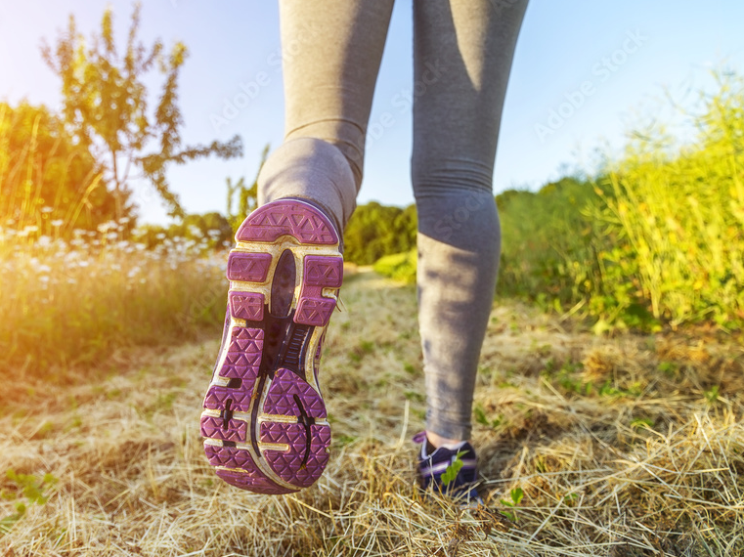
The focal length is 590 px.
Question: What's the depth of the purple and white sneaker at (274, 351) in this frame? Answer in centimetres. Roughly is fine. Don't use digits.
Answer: Fifty-three centimetres.

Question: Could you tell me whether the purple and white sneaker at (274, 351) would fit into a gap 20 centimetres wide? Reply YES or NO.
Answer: YES.

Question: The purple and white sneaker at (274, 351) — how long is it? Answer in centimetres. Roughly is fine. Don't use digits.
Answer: Twenty-six centimetres.

